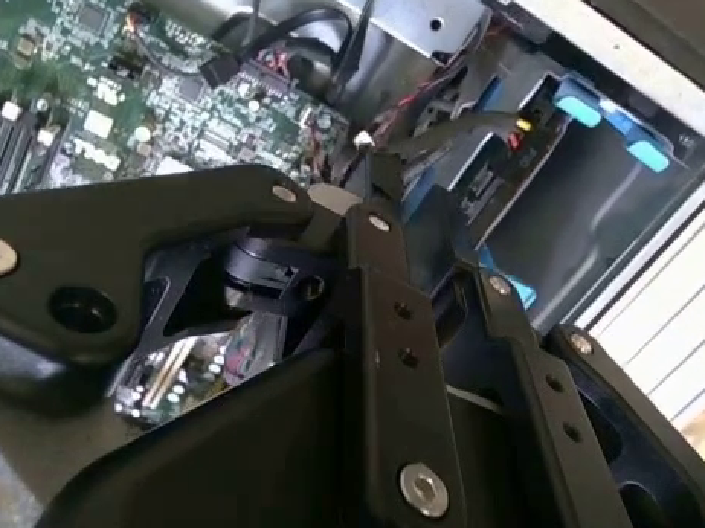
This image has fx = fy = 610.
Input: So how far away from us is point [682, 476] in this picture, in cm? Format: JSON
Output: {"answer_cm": 8.9}
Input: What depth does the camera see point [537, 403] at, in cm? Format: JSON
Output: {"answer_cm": 8.5}
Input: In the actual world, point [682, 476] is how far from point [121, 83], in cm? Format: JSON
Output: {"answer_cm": 32.1}
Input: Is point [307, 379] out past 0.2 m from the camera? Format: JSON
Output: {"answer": false}
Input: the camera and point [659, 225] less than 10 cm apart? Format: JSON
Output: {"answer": false}
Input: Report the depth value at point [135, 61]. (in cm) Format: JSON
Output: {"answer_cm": 32.0}
